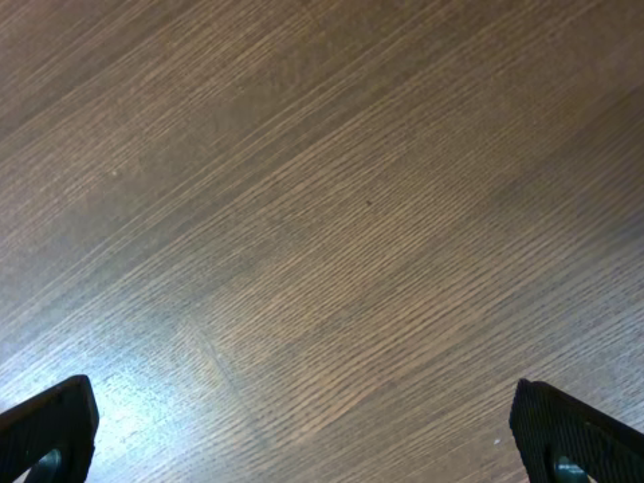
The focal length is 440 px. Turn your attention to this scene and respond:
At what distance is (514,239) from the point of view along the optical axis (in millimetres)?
245

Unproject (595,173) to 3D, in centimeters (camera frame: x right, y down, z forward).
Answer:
(15.1, -3.7, 24.1)

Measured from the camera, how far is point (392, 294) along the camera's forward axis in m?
0.253

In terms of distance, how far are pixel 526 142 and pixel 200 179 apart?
194 mm

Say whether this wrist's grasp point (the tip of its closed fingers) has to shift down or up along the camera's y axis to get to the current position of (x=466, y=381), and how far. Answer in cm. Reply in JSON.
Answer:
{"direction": "down", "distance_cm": 4.5}

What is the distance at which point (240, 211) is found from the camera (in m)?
0.267

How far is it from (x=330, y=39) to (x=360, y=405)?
0.219 m

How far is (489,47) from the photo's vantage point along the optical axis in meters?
0.251

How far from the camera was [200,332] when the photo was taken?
26.7 cm

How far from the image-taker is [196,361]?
0.876 feet

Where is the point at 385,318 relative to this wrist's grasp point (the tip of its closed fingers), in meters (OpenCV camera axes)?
(0.038, 0.010, 0.158)

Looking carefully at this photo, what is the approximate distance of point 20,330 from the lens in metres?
0.283

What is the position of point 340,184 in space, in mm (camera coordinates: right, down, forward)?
(11, -34, 260)

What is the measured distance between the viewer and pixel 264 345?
0.859 feet

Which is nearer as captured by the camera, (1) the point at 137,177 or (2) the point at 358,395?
(2) the point at 358,395

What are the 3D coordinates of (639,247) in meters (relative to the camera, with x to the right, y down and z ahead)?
(0.172, 0.003, 0.237)

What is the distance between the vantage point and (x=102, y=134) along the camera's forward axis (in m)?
0.281

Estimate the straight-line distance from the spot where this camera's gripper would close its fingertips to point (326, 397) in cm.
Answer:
17.1

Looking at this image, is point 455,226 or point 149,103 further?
point 149,103

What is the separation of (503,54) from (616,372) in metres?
0.187

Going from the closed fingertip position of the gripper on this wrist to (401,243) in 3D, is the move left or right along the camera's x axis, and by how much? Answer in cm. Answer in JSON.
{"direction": "right", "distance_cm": 4.8}

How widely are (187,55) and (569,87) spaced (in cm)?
23.0

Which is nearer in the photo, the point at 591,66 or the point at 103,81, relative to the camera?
the point at 591,66

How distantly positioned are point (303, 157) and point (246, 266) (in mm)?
75

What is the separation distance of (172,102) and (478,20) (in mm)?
192
